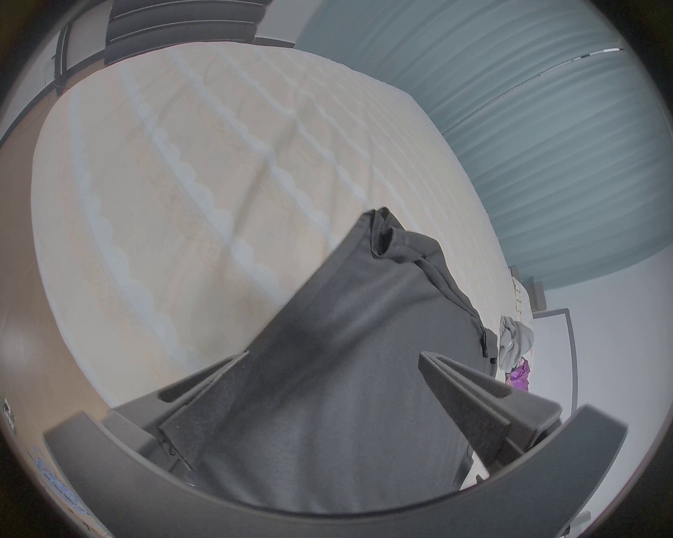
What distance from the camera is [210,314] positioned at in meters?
0.10

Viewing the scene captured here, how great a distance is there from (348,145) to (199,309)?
0.855 ft

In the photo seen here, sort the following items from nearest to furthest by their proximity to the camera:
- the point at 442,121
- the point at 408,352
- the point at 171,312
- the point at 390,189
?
the point at 171,312 → the point at 408,352 → the point at 390,189 → the point at 442,121

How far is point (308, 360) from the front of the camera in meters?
0.13

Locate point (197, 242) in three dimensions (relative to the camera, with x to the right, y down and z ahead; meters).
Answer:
(-0.097, -0.018, 0.107)

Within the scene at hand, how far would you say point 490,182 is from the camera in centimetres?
102.7

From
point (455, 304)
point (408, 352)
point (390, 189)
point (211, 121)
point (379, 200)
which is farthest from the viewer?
point (455, 304)

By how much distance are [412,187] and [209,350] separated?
371 mm

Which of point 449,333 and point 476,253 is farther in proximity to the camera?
point 476,253

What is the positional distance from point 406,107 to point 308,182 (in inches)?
30.81

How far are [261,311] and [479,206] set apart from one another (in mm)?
1144

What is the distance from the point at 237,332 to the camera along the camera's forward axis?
11.2 cm

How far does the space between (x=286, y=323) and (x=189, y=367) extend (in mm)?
74

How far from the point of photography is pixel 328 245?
167mm

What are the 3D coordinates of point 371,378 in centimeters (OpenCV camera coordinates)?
(3.4, 10.5, 15.6)

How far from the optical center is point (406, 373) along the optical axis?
0.599ft

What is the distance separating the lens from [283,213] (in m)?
0.15

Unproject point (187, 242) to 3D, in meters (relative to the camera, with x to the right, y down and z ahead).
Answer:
(-0.103, -0.018, 0.104)

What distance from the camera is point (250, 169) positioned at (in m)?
0.14

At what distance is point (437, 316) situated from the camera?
9.49 inches

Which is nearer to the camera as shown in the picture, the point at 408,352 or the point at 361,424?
the point at 361,424

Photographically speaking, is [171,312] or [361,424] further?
[361,424]

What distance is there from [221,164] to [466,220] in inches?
24.96
